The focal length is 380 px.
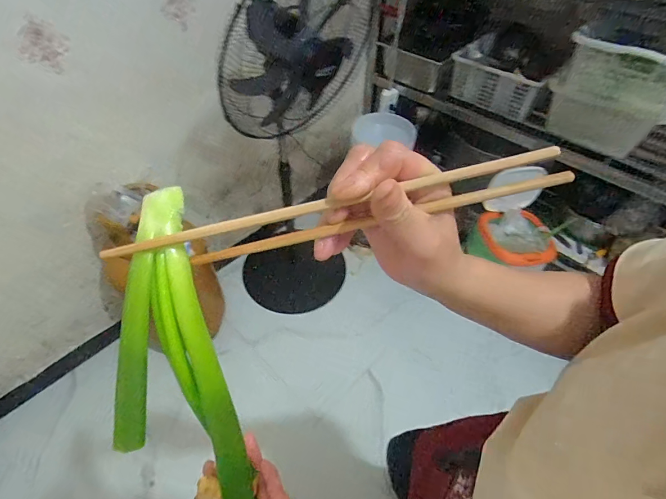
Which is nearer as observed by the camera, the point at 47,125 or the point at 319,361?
the point at 47,125

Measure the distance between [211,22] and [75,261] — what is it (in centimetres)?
88.7

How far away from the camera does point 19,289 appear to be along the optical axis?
1194mm

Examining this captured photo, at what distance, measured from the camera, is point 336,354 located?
1.510 m

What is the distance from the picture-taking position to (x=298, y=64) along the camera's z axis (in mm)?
1070

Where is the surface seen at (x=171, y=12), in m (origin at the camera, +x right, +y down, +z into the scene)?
(-0.467, -0.683, 1.052)

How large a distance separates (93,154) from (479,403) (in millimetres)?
1607

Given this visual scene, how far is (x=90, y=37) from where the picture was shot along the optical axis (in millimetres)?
1046

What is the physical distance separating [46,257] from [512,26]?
1.760 metres

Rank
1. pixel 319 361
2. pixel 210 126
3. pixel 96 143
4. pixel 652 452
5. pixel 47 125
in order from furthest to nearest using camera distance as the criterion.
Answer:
pixel 319 361
pixel 210 126
pixel 96 143
pixel 47 125
pixel 652 452

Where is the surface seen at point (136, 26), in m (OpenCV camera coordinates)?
(-0.581, -0.658, 1.070)

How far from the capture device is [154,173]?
130.8 centimetres

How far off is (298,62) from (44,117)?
2.452 ft

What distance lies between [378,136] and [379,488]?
1276 mm

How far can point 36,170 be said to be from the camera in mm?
1065

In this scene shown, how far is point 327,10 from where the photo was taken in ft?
3.118

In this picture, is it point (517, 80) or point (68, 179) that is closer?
point (68, 179)

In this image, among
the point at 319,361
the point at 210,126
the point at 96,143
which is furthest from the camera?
the point at 319,361

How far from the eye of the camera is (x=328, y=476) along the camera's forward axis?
4.093 ft

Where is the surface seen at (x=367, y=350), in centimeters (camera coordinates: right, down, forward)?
(12.8, 38.8, 150.7)

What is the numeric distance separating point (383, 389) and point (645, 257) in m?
1.295

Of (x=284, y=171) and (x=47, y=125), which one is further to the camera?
(x=284, y=171)

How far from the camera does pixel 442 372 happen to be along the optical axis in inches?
58.76
